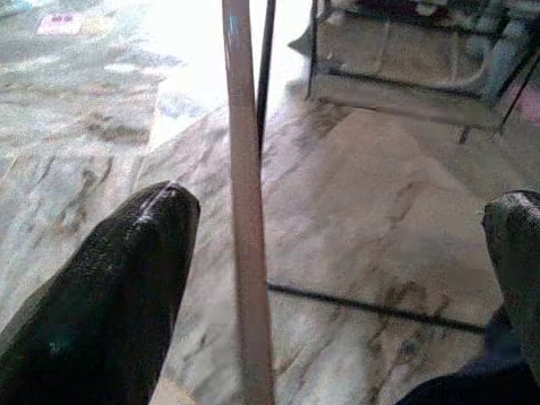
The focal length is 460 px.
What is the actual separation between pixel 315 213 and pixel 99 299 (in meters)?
0.95

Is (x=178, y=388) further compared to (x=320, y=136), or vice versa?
(x=320, y=136)

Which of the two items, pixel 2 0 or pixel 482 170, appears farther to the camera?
pixel 2 0

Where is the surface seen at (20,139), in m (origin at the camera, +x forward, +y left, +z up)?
(1.153, 0.598, 0.152)

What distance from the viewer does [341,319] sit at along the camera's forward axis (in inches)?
33.60

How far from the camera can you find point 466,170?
1095mm

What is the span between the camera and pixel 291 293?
0.88 meters

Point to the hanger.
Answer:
[245,209]

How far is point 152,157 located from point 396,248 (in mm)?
605

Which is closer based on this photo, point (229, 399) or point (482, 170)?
point (229, 399)

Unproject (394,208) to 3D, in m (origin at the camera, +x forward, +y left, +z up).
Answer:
(1.015, -0.279, -0.015)

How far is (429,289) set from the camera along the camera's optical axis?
892 mm

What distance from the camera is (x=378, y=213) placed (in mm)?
1008

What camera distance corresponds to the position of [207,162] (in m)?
1.11

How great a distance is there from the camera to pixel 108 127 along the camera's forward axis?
3.892ft

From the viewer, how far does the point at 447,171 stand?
42.96 inches

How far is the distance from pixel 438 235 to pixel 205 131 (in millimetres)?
620

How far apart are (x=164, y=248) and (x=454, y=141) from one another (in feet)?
3.94
